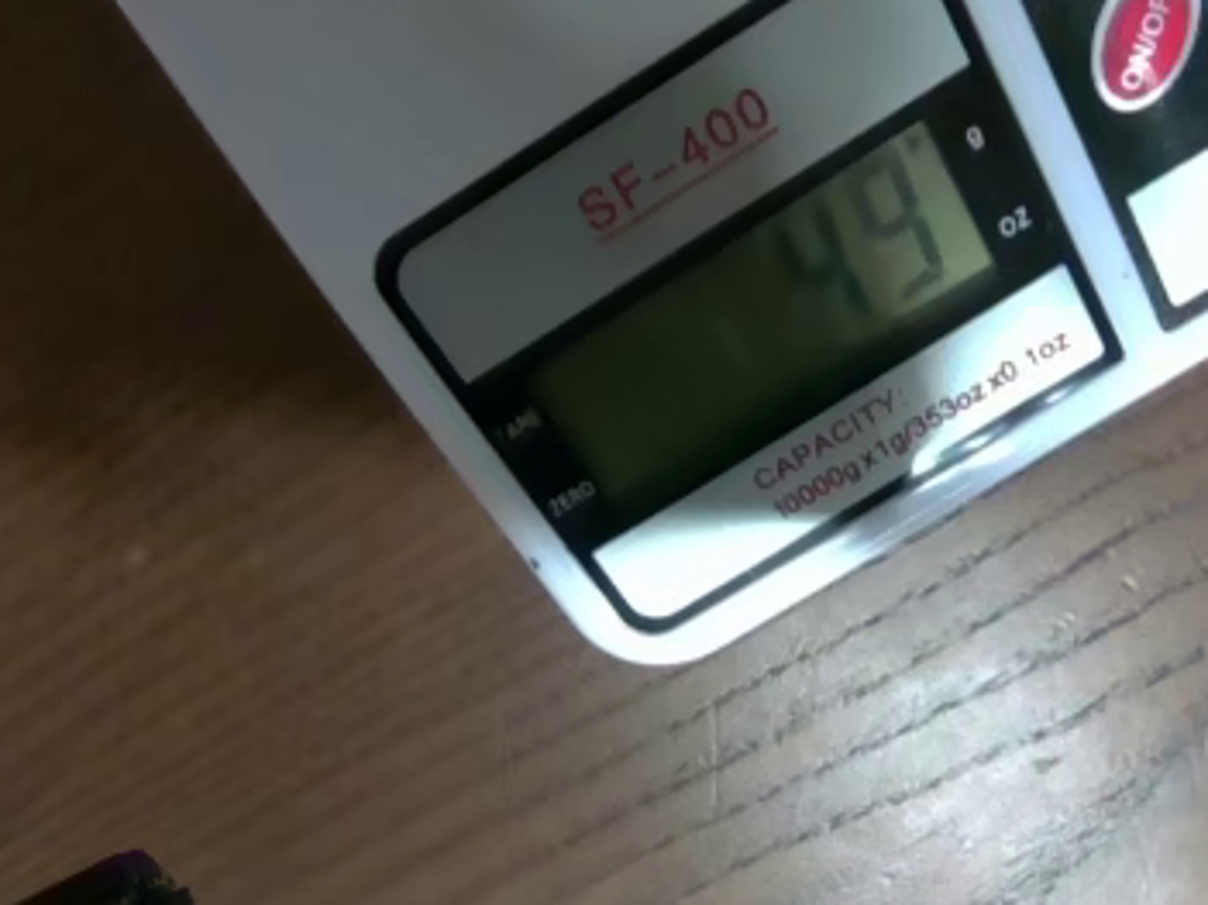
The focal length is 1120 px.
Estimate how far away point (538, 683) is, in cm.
15.9
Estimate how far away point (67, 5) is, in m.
0.130
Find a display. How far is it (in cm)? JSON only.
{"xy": [665, 387], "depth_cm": 12.9}
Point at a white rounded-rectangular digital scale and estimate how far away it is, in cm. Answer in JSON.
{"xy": [772, 208], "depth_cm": 12.2}
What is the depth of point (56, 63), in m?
0.132
